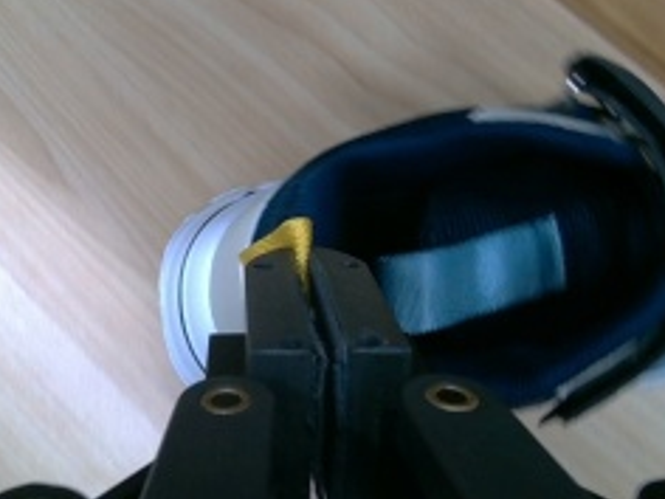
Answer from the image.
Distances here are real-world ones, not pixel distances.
The spot at (440, 54) and the spot at (91, 88) sit about 13.7 centimeters from each other.
Relative to the camera, the spot at (463, 438) sits at a depth of 6.5 centimeters.
Looking through the camera, the spot at (128, 207) is about 22.5 centimeters away.
